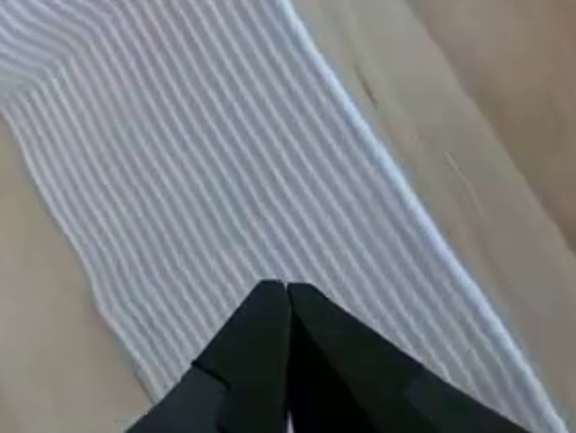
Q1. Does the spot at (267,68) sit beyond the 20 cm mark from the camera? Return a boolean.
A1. False

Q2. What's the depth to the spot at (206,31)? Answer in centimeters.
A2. About 14.5 cm

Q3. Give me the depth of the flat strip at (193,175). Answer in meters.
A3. About 0.150 m

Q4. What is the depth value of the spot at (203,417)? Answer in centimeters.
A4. About 6.4 cm

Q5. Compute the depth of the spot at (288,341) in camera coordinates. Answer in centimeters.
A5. About 8.5 cm

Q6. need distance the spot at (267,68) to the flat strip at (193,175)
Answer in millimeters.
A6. About 29 mm

